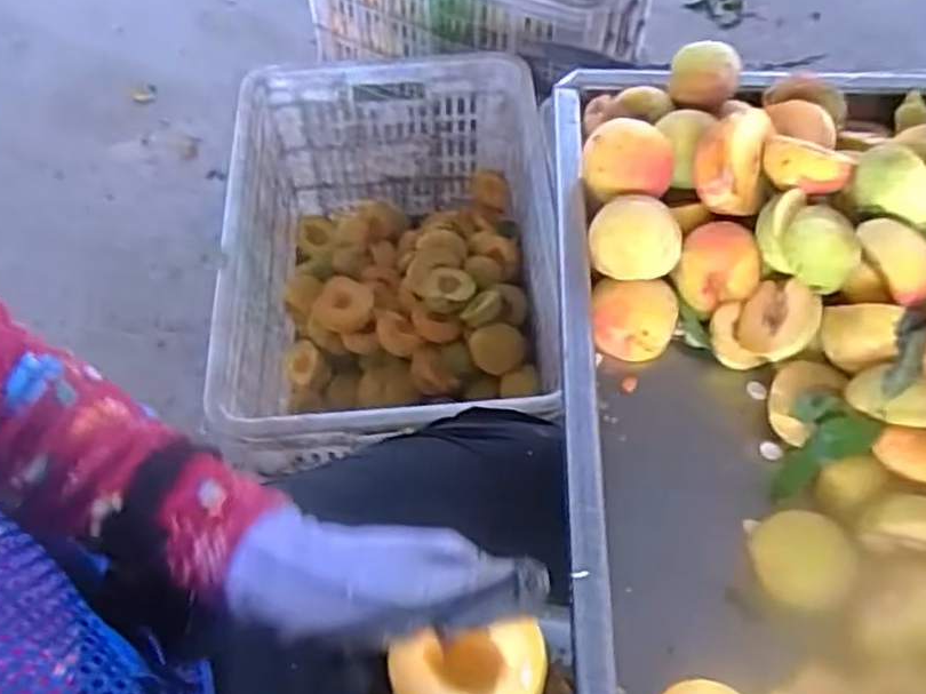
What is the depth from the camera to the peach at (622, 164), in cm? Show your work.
Edges: (581, 158), (673, 158)
True size across the view ~ 7.1 cm
Apparent size = 673 - 581 = 92 px
Focal length ~ 780 px
Depth = focal length * true size / apparent size = 780 * 7.1 / 92 = 60.2 cm
